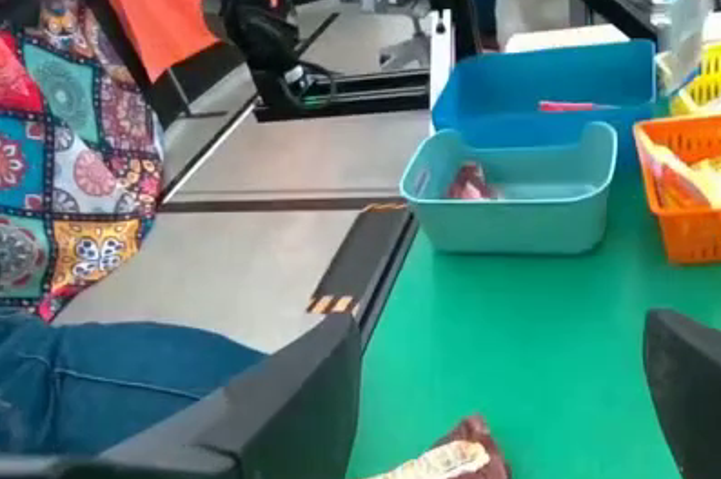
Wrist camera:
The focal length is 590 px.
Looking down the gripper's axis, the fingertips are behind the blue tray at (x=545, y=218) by 11 inches.
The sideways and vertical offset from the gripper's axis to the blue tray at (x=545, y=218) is 2 inches right and 3 inches down.
